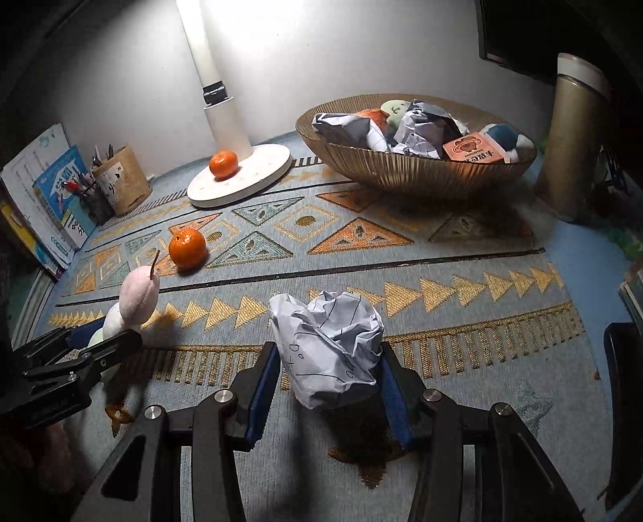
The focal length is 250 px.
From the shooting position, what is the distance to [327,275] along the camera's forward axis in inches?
7.29

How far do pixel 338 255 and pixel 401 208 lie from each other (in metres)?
0.083

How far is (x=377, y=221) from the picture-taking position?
0.215m

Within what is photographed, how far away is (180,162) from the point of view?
1.253ft

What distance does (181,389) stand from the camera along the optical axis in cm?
14.4

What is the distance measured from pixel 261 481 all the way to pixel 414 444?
0.323 feet

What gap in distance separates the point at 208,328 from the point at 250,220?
12.6 cm

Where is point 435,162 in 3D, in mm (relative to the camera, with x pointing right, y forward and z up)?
(73, 136, 80)

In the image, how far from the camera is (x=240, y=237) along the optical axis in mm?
232

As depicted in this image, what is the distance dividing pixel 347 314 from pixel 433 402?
0.161ft

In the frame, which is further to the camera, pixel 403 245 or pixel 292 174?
pixel 292 174

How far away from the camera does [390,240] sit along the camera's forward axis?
0.198 meters

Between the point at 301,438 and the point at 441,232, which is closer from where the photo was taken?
the point at 301,438

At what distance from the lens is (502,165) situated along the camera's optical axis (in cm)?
13.0

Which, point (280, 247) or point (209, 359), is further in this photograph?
point (280, 247)

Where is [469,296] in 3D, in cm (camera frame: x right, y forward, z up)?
(10.2, 15.4, -0.8)

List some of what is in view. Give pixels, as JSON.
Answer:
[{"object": "gold flask", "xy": [571, 140]}]

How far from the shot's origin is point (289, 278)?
0.189 metres
